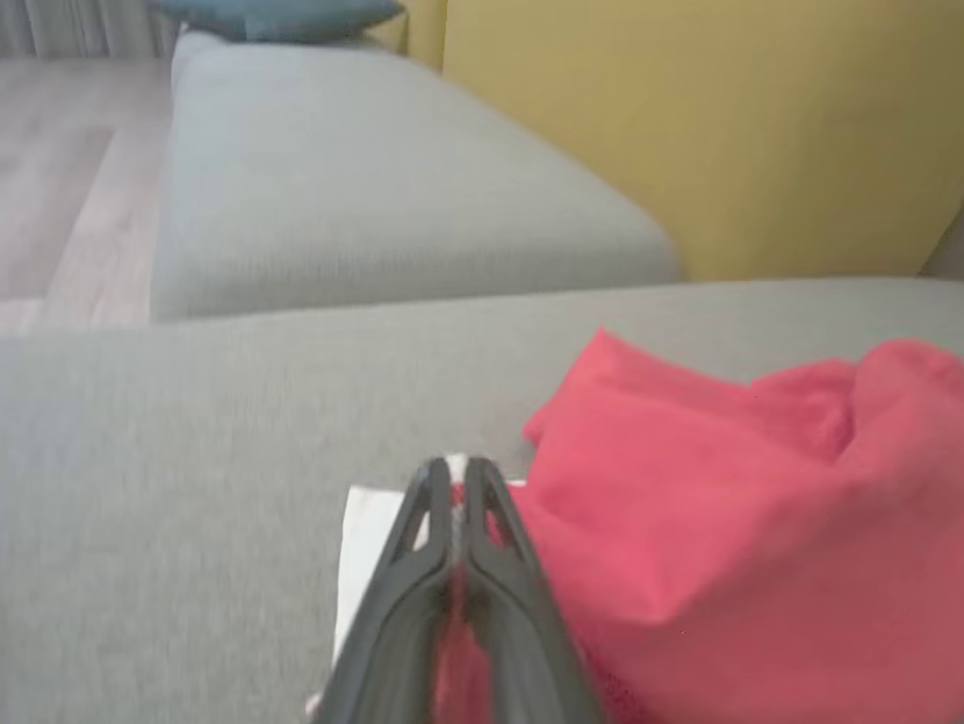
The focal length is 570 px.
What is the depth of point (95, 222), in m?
1.294
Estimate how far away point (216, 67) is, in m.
1.034
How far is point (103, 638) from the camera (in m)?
0.179
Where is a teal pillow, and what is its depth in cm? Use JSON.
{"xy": [307, 14], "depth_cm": 131.9}
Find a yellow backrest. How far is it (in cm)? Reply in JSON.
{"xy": [786, 109], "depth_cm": 55.1}
